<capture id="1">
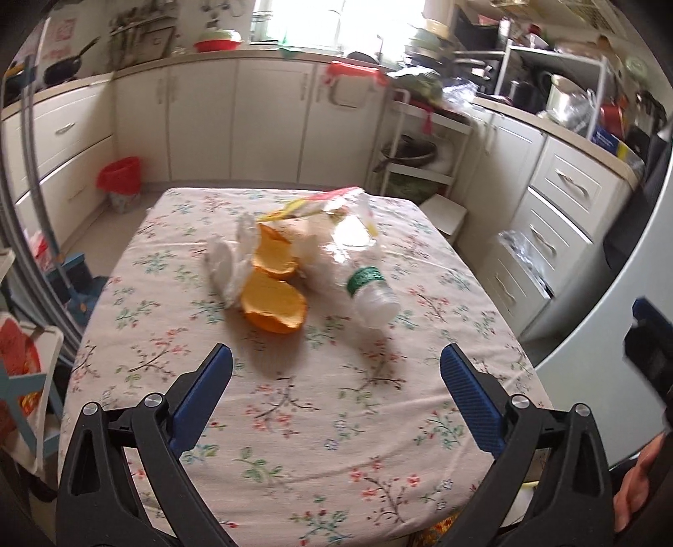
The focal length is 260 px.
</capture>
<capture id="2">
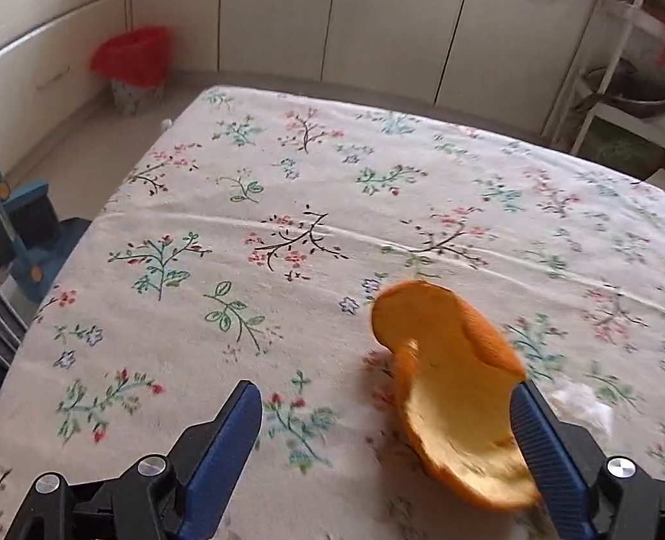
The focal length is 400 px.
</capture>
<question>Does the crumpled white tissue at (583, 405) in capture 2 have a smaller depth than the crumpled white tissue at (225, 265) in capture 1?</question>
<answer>yep</answer>
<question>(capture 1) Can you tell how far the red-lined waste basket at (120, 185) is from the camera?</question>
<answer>90.1 centimetres</answer>
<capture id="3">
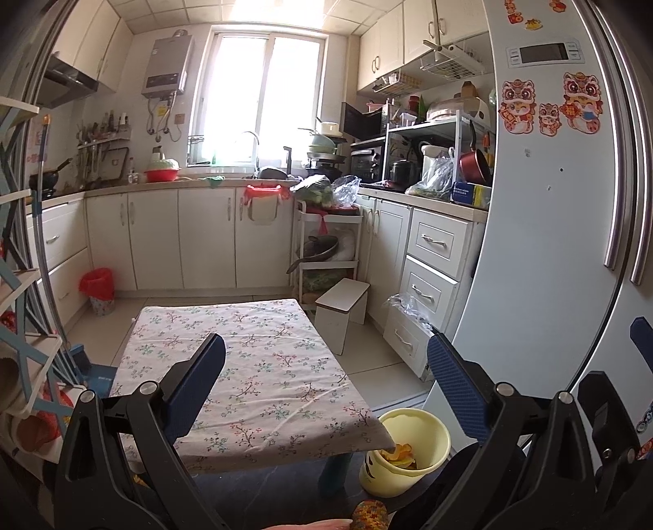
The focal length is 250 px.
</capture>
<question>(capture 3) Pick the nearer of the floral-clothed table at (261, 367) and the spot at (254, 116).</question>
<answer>the floral-clothed table at (261, 367)</answer>
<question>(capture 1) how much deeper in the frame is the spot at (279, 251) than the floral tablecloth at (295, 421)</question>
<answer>11.6 centimetres</answer>
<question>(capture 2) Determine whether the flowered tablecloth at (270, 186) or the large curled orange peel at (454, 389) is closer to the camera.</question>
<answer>the large curled orange peel</answer>
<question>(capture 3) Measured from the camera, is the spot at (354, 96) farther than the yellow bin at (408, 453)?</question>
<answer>yep</answer>
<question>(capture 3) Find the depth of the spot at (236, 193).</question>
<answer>140.4 centimetres</answer>
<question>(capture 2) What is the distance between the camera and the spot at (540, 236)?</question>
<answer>24.2 centimetres</answer>
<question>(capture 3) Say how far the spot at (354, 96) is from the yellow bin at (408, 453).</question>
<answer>239.7 centimetres</answer>
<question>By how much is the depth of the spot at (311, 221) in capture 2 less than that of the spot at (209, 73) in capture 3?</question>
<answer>129.2 centimetres</answer>
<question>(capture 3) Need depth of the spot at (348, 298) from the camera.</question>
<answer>123.7 centimetres</answer>
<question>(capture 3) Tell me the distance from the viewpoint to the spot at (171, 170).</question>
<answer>134.7 centimetres</answer>
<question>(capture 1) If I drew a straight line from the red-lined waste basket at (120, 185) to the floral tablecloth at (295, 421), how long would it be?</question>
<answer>137.9 centimetres</answer>
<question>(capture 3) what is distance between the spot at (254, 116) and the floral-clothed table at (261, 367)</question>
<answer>200.9 centimetres</answer>
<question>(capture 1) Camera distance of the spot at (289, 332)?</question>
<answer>21.7 centimetres</answer>
